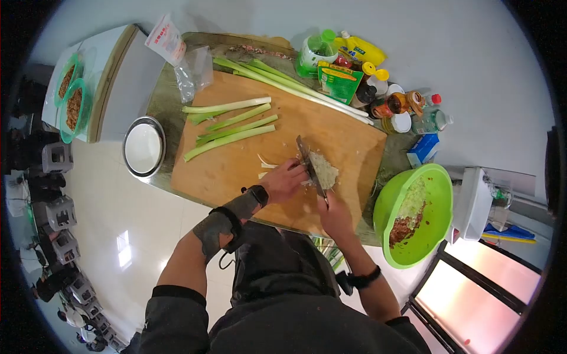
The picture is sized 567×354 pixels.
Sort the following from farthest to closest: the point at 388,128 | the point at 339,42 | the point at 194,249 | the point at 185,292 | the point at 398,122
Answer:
1. the point at 388,128
2. the point at 398,122
3. the point at 339,42
4. the point at 194,249
5. the point at 185,292

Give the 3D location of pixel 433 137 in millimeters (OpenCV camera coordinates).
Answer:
(603, -136, 534)

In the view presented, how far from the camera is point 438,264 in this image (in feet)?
4.766

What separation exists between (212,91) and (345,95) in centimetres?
40.7

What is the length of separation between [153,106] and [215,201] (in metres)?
0.418

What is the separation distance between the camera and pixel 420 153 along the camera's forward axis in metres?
0.531

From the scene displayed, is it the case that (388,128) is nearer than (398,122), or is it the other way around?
(398,122)

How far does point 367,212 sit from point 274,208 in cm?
33.9

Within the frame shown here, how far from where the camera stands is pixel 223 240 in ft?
1.090

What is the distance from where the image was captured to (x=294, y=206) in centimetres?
54.9

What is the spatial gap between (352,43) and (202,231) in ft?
1.846

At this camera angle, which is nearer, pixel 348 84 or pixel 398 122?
pixel 348 84

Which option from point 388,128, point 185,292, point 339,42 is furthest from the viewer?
point 388,128

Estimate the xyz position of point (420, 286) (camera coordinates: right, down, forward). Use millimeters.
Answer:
(1803, 1502, 1492)

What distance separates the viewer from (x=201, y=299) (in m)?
0.202

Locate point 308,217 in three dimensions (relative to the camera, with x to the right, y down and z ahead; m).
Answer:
(0.082, 0.148, 0.571)

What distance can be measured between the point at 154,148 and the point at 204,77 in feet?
0.950

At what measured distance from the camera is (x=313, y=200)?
1.836ft

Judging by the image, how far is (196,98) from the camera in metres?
0.491

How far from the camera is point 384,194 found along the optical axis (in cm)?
52.0

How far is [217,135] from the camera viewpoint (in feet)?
1.662

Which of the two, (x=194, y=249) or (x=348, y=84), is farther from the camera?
(x=348, y=84)

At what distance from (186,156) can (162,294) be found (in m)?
0.412
